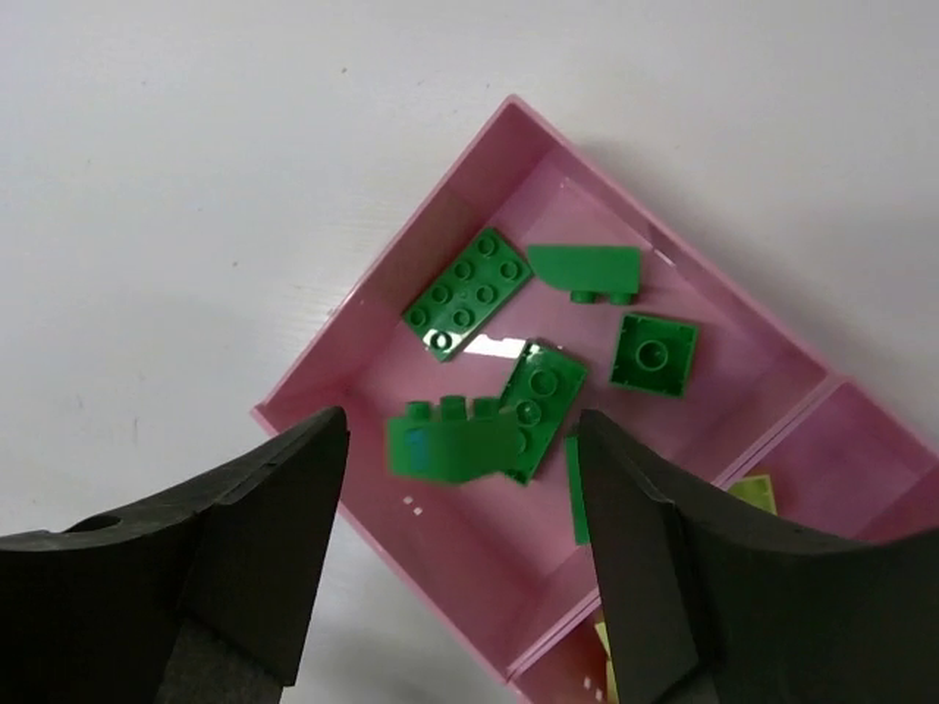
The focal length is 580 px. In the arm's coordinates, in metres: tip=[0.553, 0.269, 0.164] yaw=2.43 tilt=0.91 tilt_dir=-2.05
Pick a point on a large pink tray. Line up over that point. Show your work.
Large pink tray: pixel (352, 345)
Going straight down, the gripper lands at: (547, 390)
Gap right in the picture ≈ -0.086 m
Gap up in the picture ≈ 0.021 m
Picture right, in the arm's axes = (cos(yaw), sin(yaw)) = (cos(2.43), sin(2.43)) = (-0.757, 0.653)
Picture up, in the arm's axes = (-sin(yaw), cos(yaw)) = (-0.653, -0.757)
Move = gap right · picture right + gap up · picture up = -0.086 · (-0.757, 0.653) + 0.021 · (-0.653, -0.757) = (0.051, -0.072) m
Goal = tip + move = (0.553, 0.269) + (0.051, -0.072) = (0.604, 0.197) m
Distance to move = √(0.051² + (-0.072)²) = 0.088 m
Lined up to begin with (within 0.02 m)? 0.088 ≥ 0.02, so no
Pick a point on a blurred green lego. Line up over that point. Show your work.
Blurred green lego: pixel (440, 448)
Going straight down, the gripper lands at: (547, 390)
Gap right in the picture ≈ -0.016 m
Gap up in the picture ≈ -0.012 m
Picture right, in the arm's axes = (cos(yaw), sin(yaw)) = (cos(2.43), sin(2.43)) = (-0.757, 0.653)
Picture up, in the arm's axes = (-sin(yaw), cos(yaw)) = (-0.653, -0.757)
Move = gap right · picture right + gap up · picture up = -0.016 · (-0.757, 0.653) + (-0.012) · (-0.653, -0.757) = (0.020, -0.001) m
Goal = tip + move = (0.553, 0.269) + (0.020, -0.001) = (0.573, 0.268) m
Distance to move = √(0.020² + (-0.001)²) = 0.02002 m
Lined up to begin with (within 0.02 m)? 0.02002 ≥ 0.02, so no
